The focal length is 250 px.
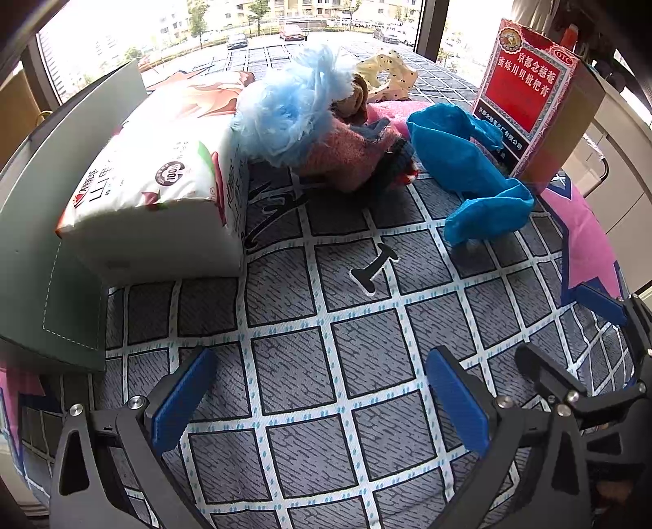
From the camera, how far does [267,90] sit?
0.295ft

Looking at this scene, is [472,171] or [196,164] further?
[472,171]

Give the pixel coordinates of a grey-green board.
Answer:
(45,261)

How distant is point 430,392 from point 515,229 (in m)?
0.111

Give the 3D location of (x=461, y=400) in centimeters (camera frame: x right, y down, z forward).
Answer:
(5.0, 4.3, 7.1)

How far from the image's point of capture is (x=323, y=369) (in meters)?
0.109

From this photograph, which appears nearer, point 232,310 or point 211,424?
point 211,424

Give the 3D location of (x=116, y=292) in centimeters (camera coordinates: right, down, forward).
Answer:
(-12.7, 0.9, 11.8)

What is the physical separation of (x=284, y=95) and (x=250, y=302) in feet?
0.334

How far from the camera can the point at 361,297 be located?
0.125m

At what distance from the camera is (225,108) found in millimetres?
105

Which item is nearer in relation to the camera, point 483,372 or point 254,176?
point 483,372

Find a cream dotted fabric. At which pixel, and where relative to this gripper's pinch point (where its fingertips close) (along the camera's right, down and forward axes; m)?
(386, 77), offset (0.072, -0.254, 0.071)

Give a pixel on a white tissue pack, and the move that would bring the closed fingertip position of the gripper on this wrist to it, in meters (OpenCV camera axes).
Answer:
[163,175], offset (-0.061, -0.075, -0.053)

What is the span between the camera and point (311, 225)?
142 mm

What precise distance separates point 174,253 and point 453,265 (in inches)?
5.85

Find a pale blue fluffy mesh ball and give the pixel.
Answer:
[285, 118]

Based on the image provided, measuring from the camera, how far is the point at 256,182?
0.513 ft

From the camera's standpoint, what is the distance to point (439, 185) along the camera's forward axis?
0.160 metres

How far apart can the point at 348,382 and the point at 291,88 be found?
13.9cm

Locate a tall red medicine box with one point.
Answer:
(525,94)

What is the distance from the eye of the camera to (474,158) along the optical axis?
4.96 inches
